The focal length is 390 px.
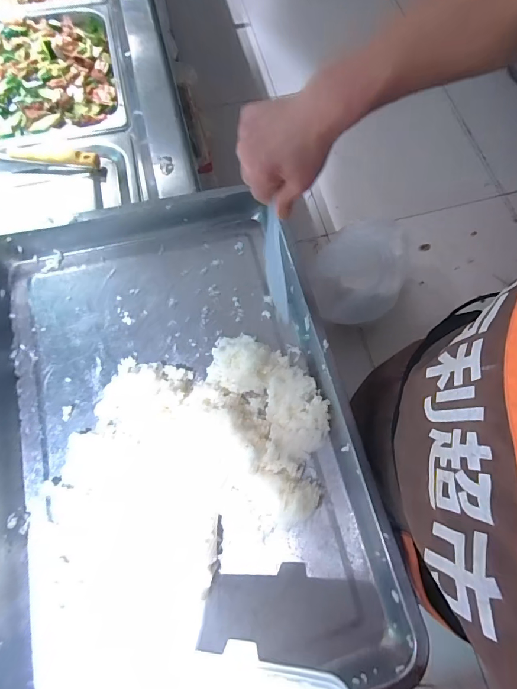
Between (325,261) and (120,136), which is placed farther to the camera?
(325,261)

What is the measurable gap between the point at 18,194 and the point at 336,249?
33.51 inches

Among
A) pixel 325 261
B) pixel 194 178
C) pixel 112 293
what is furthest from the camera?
pixel 325 261

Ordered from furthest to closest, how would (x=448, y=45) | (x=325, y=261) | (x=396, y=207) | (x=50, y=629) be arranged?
(x=396, y=207), (x=325, y=261), (x=50, y=629), (x=448, y=45)

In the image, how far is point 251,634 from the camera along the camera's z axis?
0.406 m

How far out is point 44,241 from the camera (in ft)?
1.840

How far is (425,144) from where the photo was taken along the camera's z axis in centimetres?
152.9

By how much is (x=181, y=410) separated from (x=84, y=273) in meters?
0.249

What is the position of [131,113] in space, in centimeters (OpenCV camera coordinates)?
(-21.0, -40.3, 69.6)

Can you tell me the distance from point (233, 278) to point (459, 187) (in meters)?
1.596

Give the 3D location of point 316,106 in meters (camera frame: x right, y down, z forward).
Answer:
(0.052, -0.208, 0.325)

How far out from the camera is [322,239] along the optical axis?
1.560m

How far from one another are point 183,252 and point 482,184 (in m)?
1.638

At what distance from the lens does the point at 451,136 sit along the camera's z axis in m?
1.525

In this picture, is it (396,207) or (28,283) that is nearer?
(28,283)

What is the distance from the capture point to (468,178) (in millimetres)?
1618

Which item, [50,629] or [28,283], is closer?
[50,629]

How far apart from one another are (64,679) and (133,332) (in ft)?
1.178

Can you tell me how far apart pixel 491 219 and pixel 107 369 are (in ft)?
5.705

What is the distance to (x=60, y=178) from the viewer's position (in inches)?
26.66

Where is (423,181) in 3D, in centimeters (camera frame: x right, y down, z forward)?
(74.7, -73.8, 161.9)

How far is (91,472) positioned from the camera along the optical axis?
0.472 m

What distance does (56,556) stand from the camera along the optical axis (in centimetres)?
45.4
